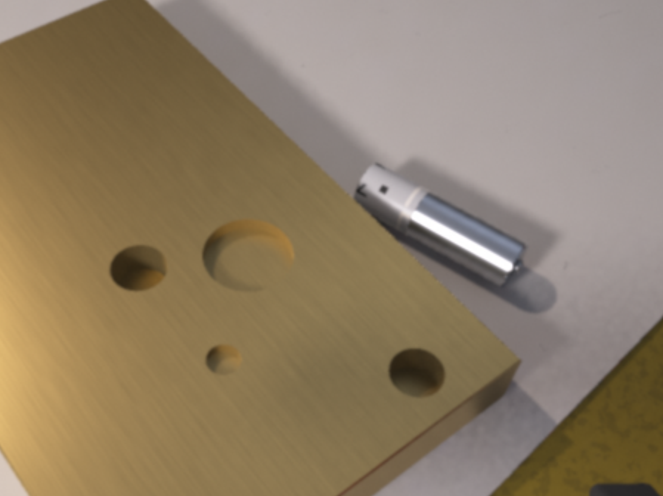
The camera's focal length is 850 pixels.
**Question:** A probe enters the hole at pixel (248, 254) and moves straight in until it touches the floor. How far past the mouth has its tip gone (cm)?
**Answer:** 0.4

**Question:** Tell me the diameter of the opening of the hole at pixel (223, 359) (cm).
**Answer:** 0.8

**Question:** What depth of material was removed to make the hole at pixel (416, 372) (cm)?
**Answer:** 0.9

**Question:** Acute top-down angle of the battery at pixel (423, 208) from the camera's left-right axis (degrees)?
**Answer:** 34

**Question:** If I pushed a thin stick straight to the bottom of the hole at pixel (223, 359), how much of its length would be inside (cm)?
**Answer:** 0.3

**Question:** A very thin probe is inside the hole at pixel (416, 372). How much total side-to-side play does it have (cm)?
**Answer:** 1.4

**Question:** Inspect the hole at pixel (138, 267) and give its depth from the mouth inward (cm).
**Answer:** 1.0

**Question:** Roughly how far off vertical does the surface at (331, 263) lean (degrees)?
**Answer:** 90

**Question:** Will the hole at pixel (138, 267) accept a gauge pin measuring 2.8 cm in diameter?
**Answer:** No

